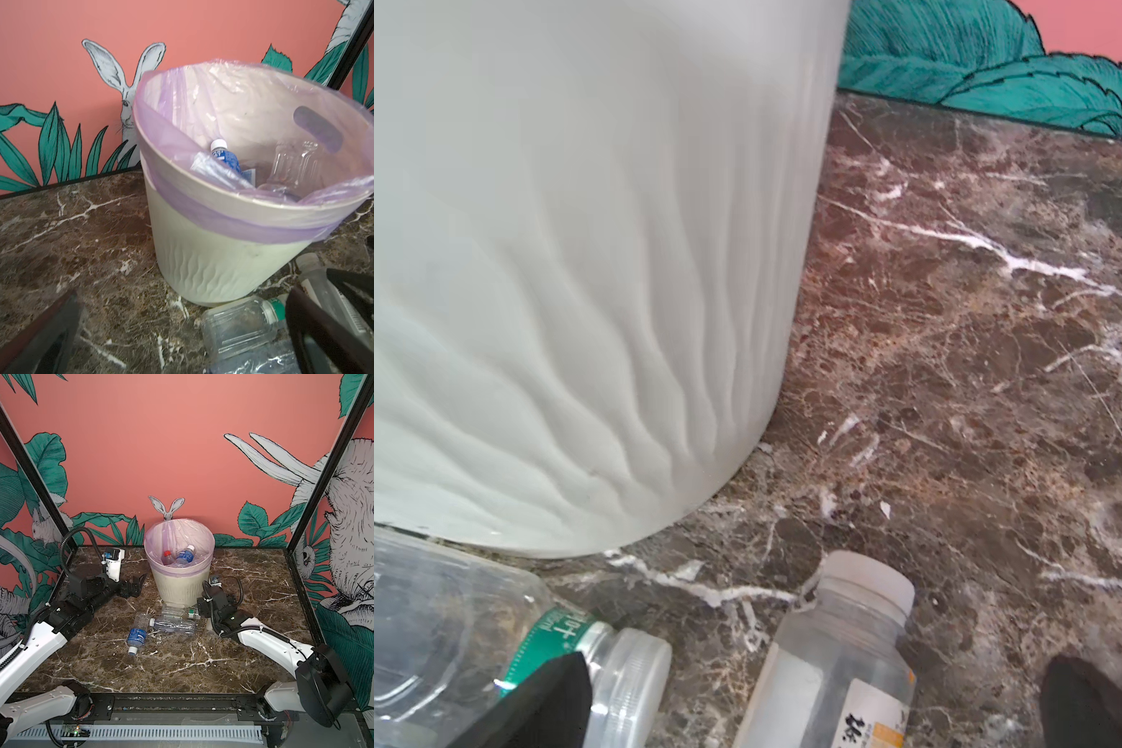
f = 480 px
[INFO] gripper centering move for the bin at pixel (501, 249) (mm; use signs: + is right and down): (-44, -75)
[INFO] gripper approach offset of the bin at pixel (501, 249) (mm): 11
